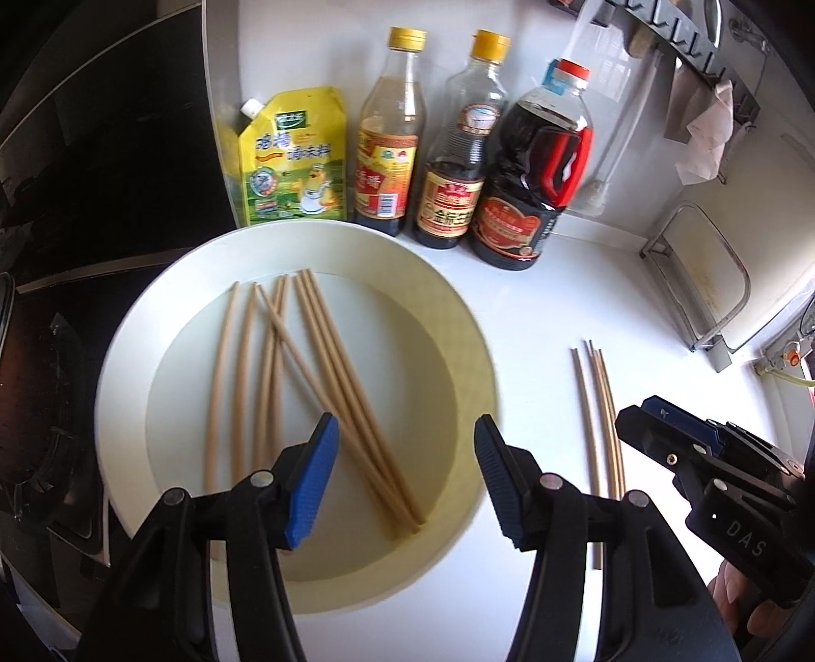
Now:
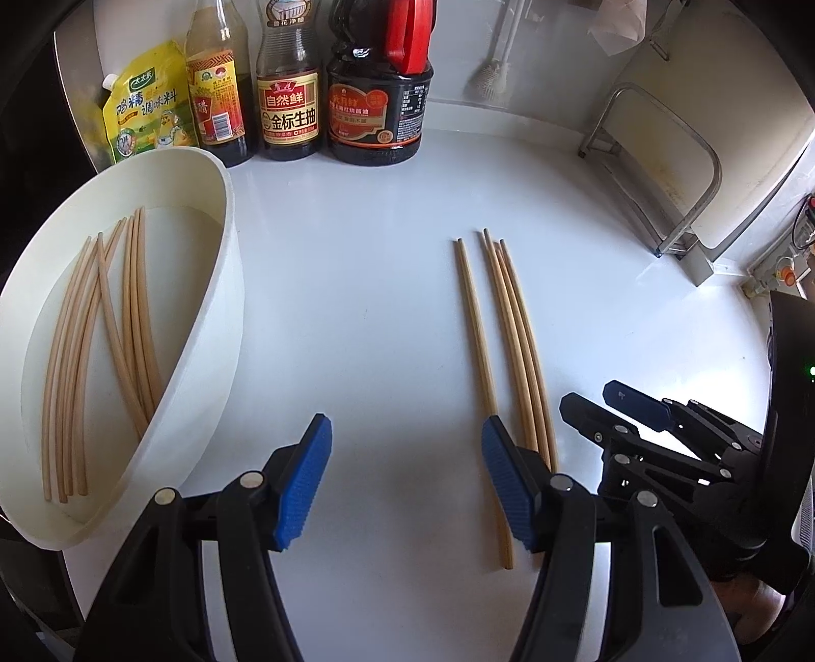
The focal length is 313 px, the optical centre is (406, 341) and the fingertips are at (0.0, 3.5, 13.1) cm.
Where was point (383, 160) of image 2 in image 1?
[515, 266]
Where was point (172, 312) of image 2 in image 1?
[387, 387]
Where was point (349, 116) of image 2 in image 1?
[503, 229]
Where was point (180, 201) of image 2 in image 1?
[362, 278]
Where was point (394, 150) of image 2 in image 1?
[526, 261]
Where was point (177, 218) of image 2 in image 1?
[360, 292]
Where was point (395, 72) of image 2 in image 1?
[548, 203]
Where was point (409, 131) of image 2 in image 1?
[540, 247]
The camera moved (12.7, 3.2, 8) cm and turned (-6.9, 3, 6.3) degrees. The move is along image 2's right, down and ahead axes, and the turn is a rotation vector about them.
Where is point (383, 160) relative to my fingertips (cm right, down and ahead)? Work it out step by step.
Match in image 1: (515, 266)
Lens distortion: too large to triangulate
Estimated depth ~ 27.1 cm
Right of the camera ~ -2.3 cm
Down from the camera ~ -17.9 cm
Offset = (right, down, depth) - fingertips = (-2.3, -17.9, 27.1) - (0.0, 3.5, 13.1) = (-2.3, -21.4, 14.0) cm
Between the fingers? no
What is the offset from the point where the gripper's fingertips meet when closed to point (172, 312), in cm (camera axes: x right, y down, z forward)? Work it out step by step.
Match in image 1: (387, 387)
Lens distortion: too large to triangulate
Estimated depth ~ 15.8 cm
Right of the camera ~ -15.0 cm
Down from the camera ~ -1.8 cm
Offset = (right, down, depth) - fingertips = (-15.0, -1.8, 15.8) - (0.0, 3.5, 13.1) = (-15.0, -5.3, 2.7) cm
Between the fingers? no
